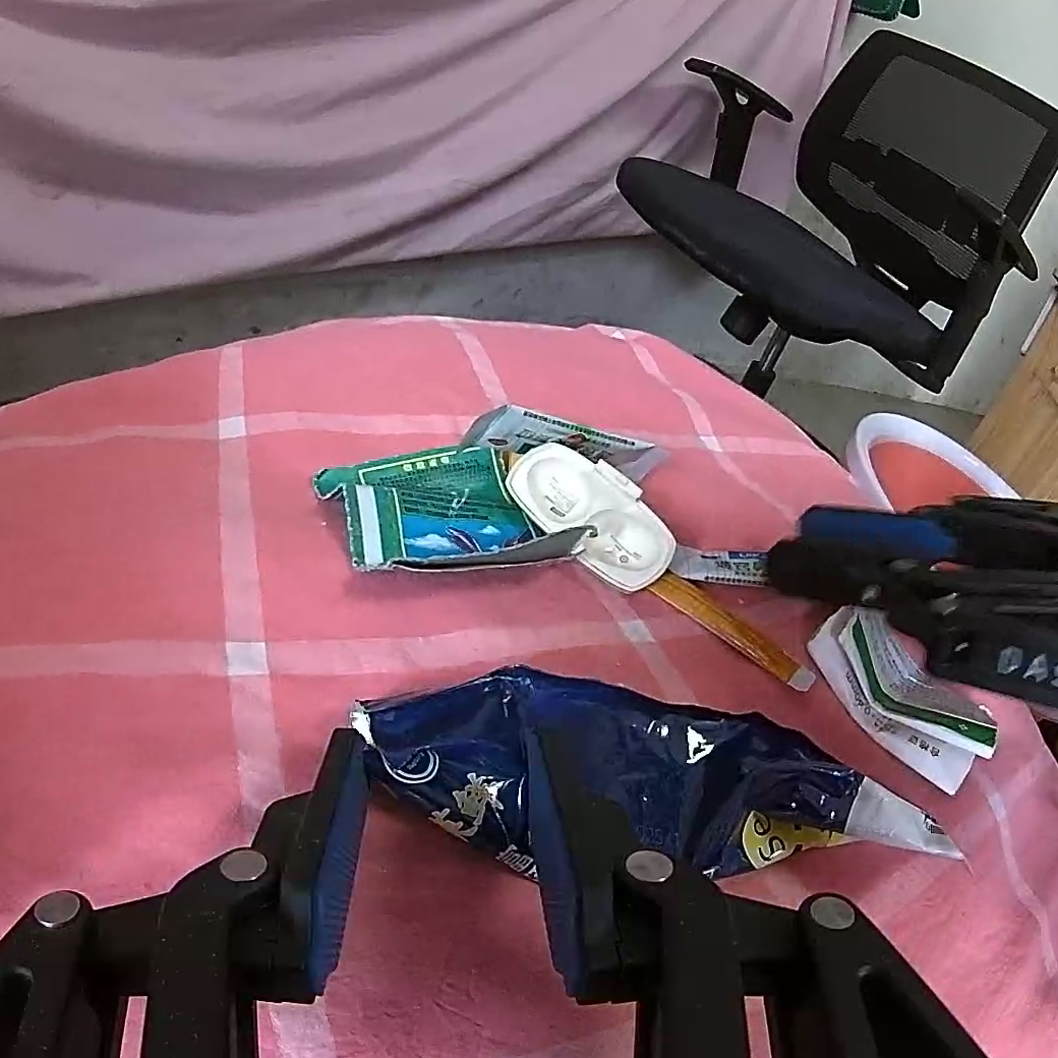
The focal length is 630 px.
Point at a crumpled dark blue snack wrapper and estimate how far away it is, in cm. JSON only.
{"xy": [641, 779], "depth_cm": 12.6}
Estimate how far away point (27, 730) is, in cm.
11.4
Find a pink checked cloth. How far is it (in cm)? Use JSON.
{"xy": [81, 616], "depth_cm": 13.7}
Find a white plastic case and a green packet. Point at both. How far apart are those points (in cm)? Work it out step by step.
White plastic case: at (590, 515), depth ≈ 19.2 cm
Green packet: at (437, 510), depth ≈ 19.0 cm
Offset in the image plane ≈ 4.8 cm
Depth offset = 19.2 - 19.0 = 0.2 cm
Distance = sqrt(offset in the image plane^2 + depth offset^2) = sqrt(4.8^2 + 0.2^2) = 4.8 cm
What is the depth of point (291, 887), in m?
0.074
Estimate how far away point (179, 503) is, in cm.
17.2
